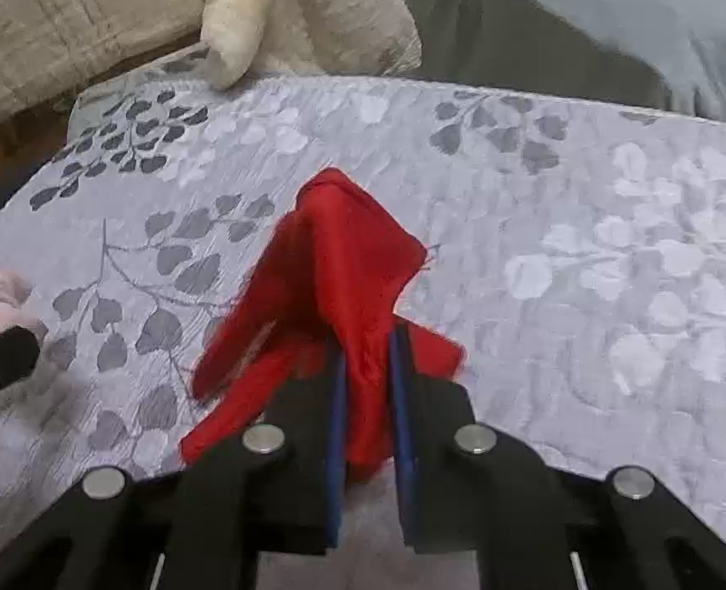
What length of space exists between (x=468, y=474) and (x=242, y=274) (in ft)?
0.661

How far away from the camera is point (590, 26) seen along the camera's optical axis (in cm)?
50.0

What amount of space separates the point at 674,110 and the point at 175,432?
50.0cm

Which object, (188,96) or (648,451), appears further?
(188,96)

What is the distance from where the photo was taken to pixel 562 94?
0.607m

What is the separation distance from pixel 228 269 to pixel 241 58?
0.605ft

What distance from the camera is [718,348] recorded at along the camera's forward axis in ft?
0.569

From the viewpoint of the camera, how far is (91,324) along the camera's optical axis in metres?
0.254

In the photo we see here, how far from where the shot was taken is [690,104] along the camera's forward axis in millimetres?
416

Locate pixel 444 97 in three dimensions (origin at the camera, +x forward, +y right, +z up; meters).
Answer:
(0.312, 0.053, 0.127)

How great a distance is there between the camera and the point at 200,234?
0.283 metres

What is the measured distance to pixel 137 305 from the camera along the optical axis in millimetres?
257

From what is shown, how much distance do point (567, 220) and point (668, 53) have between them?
35.5cm

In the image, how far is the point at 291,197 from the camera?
11.31 inches

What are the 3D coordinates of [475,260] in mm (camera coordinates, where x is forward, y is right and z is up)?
(234, 52, 15)

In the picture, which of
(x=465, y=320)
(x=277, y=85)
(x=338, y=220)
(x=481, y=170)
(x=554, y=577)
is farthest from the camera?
(x=277, y=85)

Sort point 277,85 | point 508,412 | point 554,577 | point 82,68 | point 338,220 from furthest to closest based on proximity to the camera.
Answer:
point 82,68
point 277,85
point 508,412
point 338,220
point 554,577

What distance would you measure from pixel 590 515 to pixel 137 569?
68 millimetres

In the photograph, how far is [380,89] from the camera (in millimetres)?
333

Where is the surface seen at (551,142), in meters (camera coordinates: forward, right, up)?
(0.271, 0.109, 0.085)

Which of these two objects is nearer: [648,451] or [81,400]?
[648,451]

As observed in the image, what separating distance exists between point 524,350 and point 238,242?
0.524 feet

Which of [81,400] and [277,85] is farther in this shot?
[277,85]
